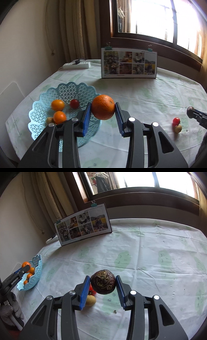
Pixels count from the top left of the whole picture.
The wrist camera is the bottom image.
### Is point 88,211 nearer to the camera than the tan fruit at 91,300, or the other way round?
The tan fruit at 91,300.

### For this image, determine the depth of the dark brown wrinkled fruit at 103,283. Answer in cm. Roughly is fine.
About 11 cm from the camera.

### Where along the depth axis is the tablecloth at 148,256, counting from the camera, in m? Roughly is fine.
Around 0.20 m.

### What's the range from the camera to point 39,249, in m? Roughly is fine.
0.73 m or so.

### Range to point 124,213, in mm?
Depth: 587 mm.

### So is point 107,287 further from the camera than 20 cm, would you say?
No

